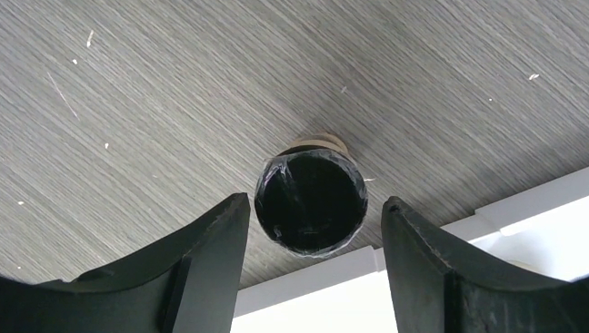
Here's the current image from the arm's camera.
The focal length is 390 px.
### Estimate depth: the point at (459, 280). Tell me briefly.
Depth: 6.7 cm.

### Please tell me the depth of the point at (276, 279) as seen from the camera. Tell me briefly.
Its depth is about 25.5 cm.

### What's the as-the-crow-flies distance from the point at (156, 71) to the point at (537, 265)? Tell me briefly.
Approximately 26.6 cm.

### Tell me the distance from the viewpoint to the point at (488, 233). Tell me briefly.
Looks like 20.1 cm.

